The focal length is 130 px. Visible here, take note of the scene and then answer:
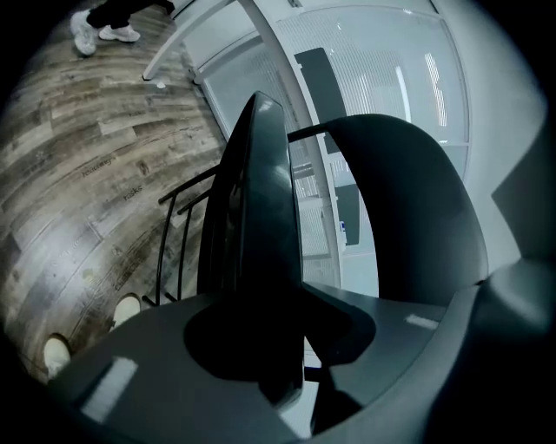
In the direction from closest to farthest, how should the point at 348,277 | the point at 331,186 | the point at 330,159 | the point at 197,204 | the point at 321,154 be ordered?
the point at 321,154
the point at 331,186
the point at 197,204
the point at 330,159
the point at 348,277

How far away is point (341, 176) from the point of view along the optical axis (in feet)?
3.364

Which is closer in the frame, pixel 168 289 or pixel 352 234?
pixel 168 289

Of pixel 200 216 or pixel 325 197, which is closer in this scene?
pixel 325 197

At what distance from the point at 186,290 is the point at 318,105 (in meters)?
1.431

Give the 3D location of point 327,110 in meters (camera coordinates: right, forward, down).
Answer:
(0.354, 0.736, -0.778)

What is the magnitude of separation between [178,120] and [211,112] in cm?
40.4

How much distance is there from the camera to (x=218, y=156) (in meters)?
0.946

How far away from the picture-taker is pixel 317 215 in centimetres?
129.8

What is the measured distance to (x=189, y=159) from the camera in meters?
0.704

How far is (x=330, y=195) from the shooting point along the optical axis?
0.564 meters

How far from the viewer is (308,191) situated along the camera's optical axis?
112.8 cm

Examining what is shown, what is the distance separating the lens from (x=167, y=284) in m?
0.484

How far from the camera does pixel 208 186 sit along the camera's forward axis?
83.0cm

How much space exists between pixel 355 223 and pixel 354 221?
0.085 feet

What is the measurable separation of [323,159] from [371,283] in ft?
4.745

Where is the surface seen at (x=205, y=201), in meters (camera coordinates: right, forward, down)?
(-0.468, 0.792, -0.119)
